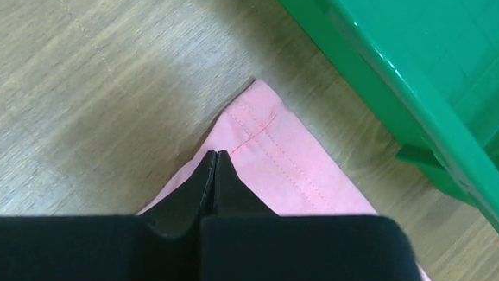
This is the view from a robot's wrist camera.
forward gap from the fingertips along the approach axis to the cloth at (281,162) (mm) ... 13
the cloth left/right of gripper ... right
